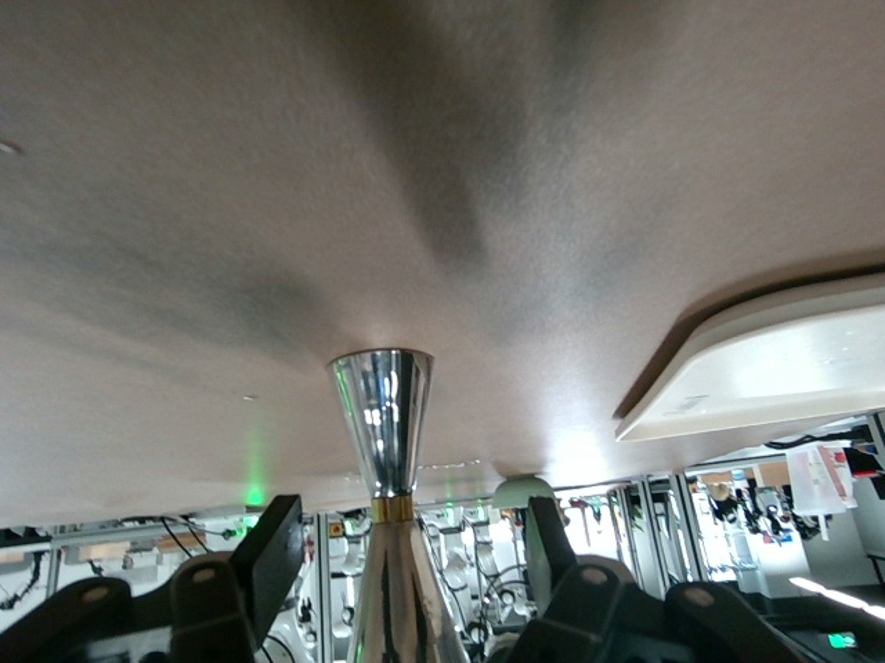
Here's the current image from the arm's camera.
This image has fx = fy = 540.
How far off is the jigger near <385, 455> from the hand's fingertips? 1.4 in
